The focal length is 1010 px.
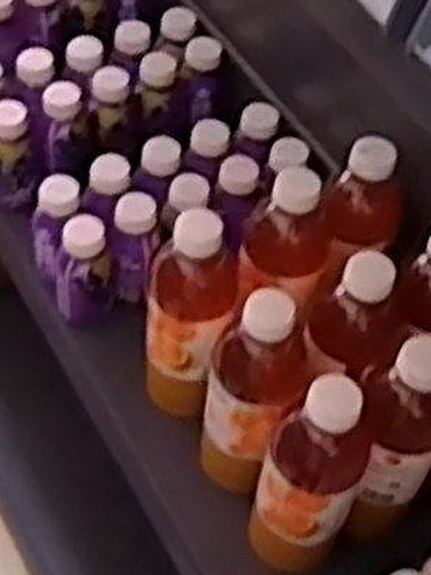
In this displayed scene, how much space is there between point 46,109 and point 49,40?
0.562 ft

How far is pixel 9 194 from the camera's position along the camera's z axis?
45.69 inches

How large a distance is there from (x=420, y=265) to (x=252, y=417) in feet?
0.649

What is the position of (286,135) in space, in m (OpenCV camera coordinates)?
(0.076, -0.163, 1.098)

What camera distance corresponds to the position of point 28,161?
1.112 m

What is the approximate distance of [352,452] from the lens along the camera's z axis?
78.4cm

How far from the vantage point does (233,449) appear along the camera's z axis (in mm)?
902

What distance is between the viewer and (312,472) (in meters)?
0.797

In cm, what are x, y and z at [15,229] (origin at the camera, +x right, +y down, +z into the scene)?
(-23.4, -6.8, 117.9)

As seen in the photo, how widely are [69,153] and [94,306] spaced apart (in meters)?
0.193

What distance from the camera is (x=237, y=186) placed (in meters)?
1.066

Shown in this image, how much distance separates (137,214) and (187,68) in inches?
9.48

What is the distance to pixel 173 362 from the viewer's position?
0.950m

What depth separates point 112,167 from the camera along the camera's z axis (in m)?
1.049

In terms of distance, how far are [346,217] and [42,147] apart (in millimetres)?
363

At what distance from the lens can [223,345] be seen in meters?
0.841

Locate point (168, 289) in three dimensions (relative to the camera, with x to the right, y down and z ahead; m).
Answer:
(-0.041, 0.002, 0.886)
